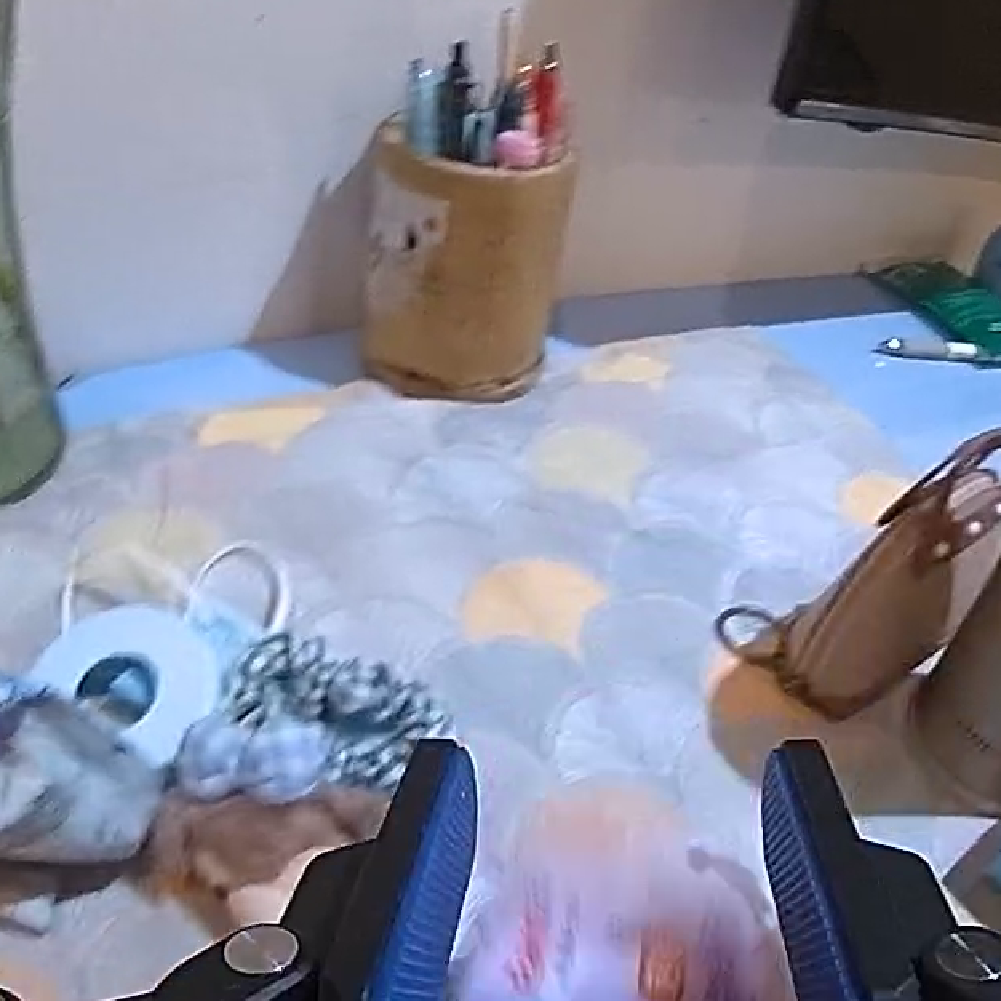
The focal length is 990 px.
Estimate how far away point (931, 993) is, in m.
0.075
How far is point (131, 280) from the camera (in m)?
0.418
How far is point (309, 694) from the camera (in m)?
0.273
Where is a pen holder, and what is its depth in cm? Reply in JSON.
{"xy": [466, 242], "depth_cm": 41.1}
